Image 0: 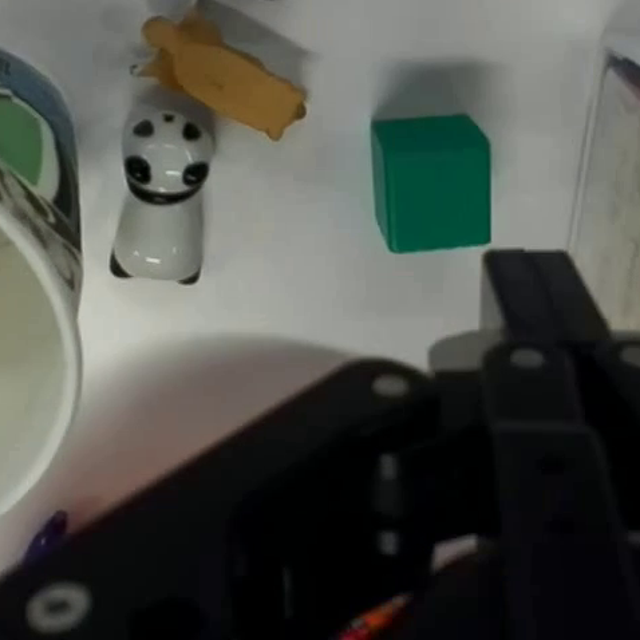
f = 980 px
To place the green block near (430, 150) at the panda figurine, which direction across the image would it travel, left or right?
left
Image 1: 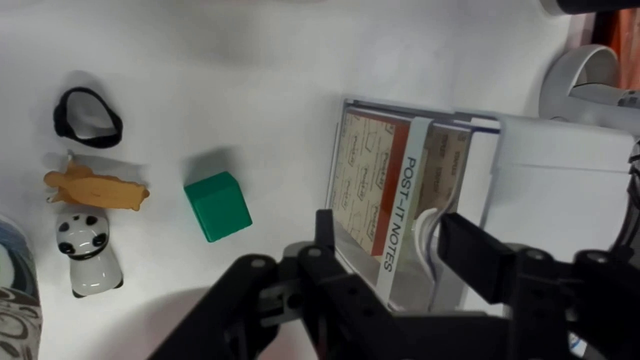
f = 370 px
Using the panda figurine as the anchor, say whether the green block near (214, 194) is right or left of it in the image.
right
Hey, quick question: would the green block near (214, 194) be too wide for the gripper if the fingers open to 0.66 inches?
yes
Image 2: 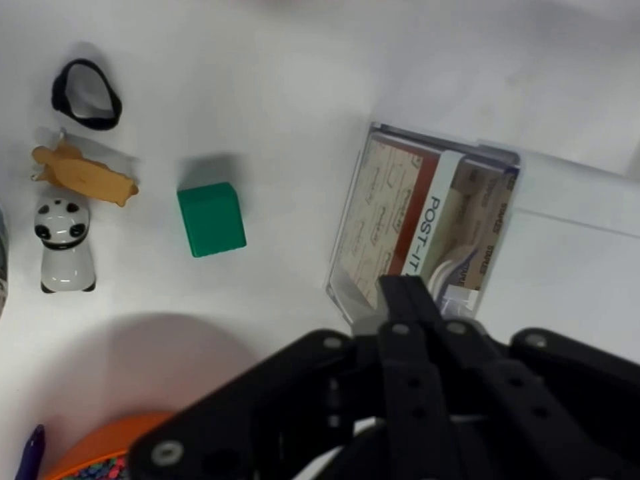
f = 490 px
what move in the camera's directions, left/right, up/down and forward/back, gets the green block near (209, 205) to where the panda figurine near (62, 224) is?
left by 3 inches; down by 0 inches; back by 1 inch
